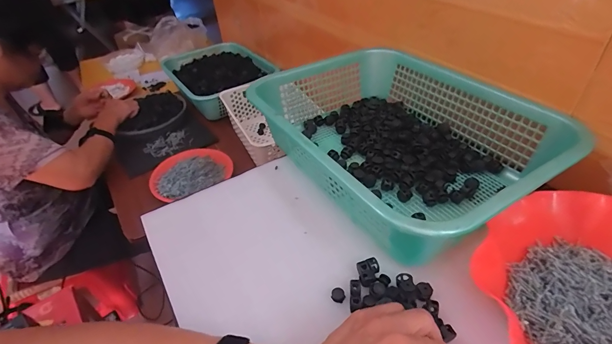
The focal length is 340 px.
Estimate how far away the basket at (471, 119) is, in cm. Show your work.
Edges: (388, 254), (585, 125)
Actual size: about 32.9 cm
Size in the image = sqrt((585 - 388)^2 + (254 - 125)^2) = 235 px
Depth = focal length * actual size / size in the image = 340 * 32.9 / 235 = 47.6 cm
